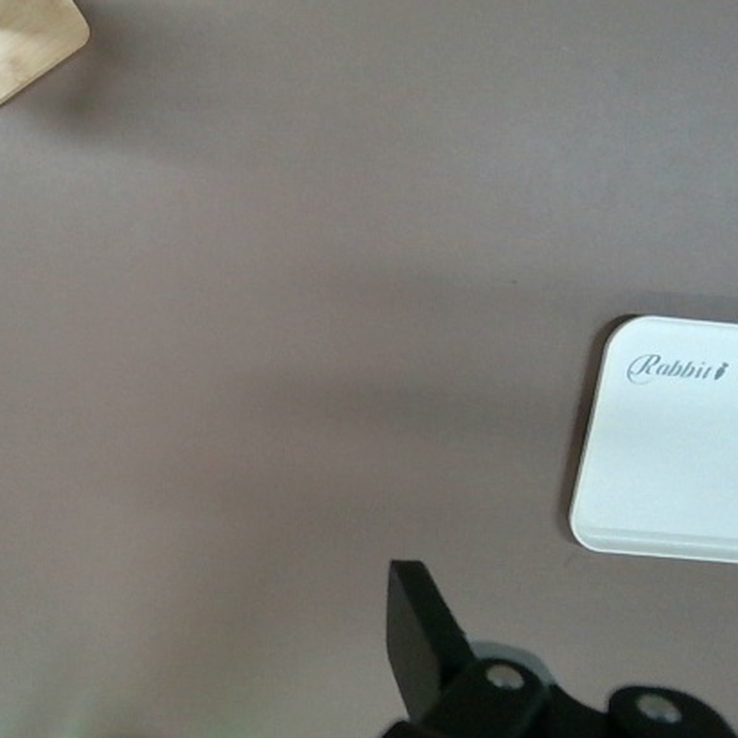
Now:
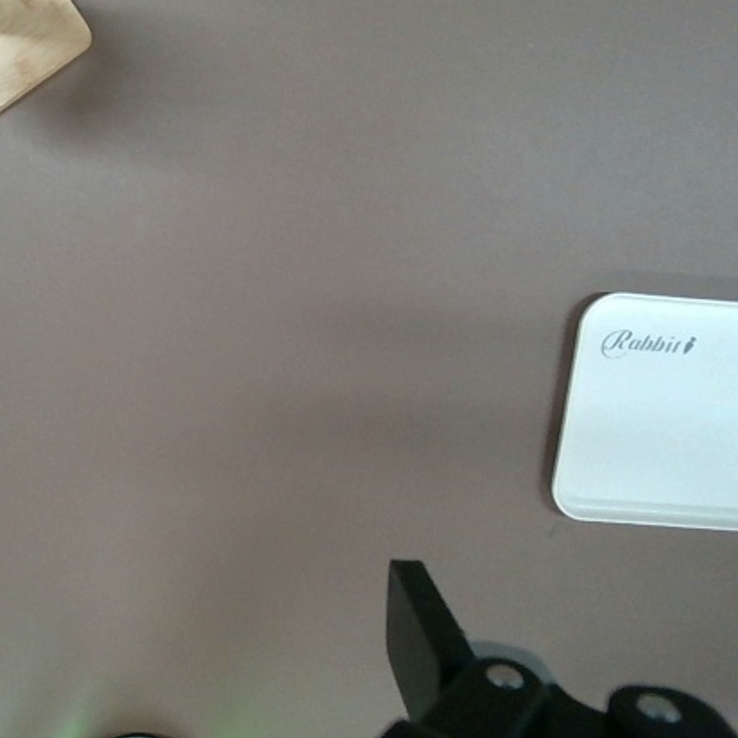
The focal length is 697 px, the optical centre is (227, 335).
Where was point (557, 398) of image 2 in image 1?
[579, 424]
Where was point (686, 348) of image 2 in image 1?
[718, 374]
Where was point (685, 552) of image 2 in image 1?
[706, 585]
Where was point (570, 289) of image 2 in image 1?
[597, 309]
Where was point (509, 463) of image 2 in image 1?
[525, 490]
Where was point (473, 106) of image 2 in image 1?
[500, 113]
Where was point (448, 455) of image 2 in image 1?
[462, 482]
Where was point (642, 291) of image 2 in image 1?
[673, 314]
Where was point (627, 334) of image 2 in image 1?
[655, 358]
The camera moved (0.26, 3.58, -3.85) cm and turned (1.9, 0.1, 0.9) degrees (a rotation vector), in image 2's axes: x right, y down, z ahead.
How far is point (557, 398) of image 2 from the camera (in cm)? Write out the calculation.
Same point in image 1: (579, 424)
Lens distortion: small
Corrected for the turn = (579, 424) rotated by (-1.9, -0.1, -0.9) degrees = (581, 442)
Shift in y = 442 − 398 = 44 px
Pixels from centre = 442 − 335 = 107 px
Depth = (focal length × move down − pixels from centre × move ahead) ÷ shift = (697 × 3.58 − 107 × (-3.85)) ÷ 44 = (2495.26 − (-411.95)) ÷ 44 = 2907.21 ÷ 44 = 66.1 cm
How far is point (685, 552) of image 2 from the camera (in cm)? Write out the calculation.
Same point in image 1: (706, 585)
Lens distortion: small
Corrected for the turn = (706, 585) rotated by (-1.9, -0.1, -0.9) degrees = (714, 603)
Shift in y = 603 − 552 = 51 px
Pixels from centre = 603 − 335 = 268 px
Depth = (focal length × move down − pixels from centre × move ahead) ÷ shift = (697 × 3.58 − 268 × (-3.85)) ÷ 51 = (2495.26 − (-1031.8)) ÷ 51 = 3527.06 ÷ 51 = 69.2 cm
